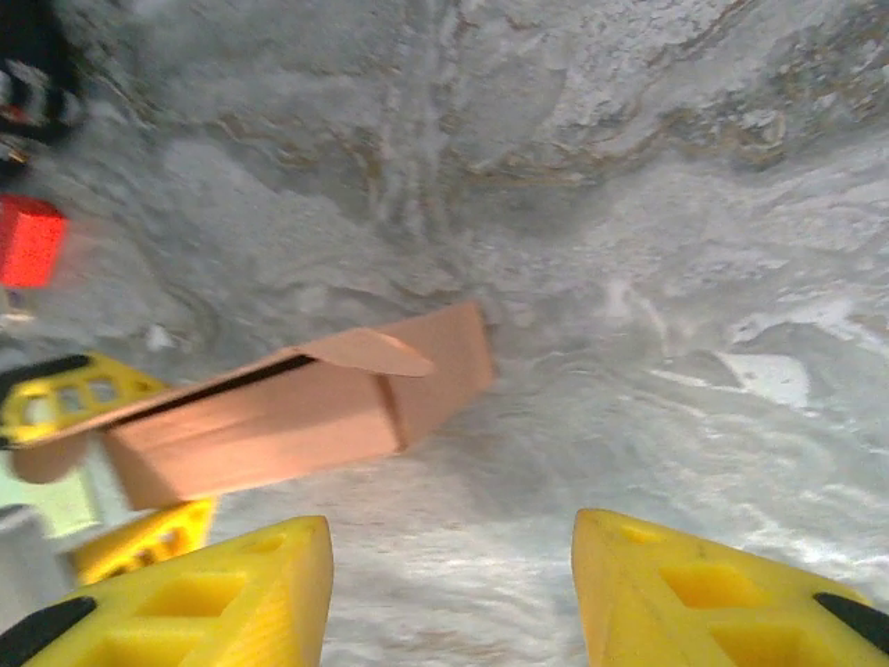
The horizontal direction the small red block seen at (x=32, y=223) must move in the image to reach the cardboard seen at (x=341, y=399) is right.
With the cardboard seen at (x=341, y=399) as reference, camera depth of the small red block seen at (x=32, y=223): farther.
For the cardboard seen at (x=341, y=399) versus the small red block seen at (x=32, y=223) in the camera frame, the vertical direction is down.
